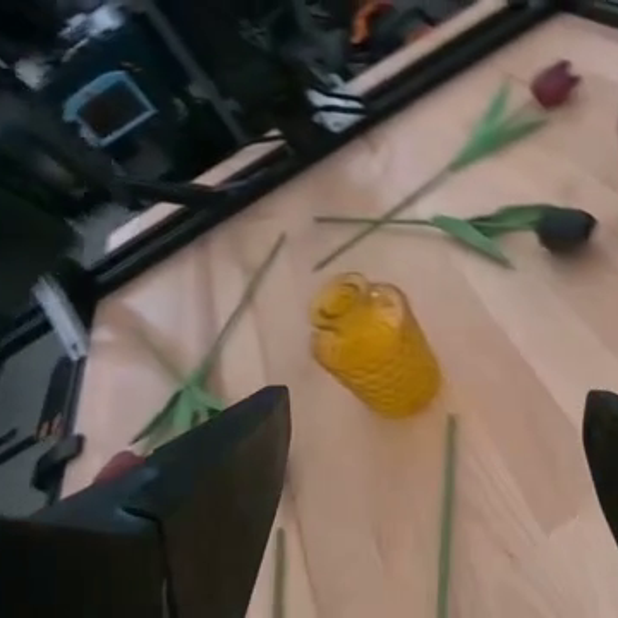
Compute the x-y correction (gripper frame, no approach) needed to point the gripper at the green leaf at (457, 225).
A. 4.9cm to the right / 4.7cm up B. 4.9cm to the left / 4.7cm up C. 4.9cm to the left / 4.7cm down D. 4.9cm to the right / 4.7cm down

D

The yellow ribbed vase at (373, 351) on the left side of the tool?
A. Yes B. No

A

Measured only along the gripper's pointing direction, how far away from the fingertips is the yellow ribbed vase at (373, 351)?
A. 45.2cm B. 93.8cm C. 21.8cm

C

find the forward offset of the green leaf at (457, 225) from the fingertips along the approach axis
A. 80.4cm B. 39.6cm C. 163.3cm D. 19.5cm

B

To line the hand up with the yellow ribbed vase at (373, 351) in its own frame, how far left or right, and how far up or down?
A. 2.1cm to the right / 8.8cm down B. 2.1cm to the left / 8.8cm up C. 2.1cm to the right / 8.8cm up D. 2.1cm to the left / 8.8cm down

D

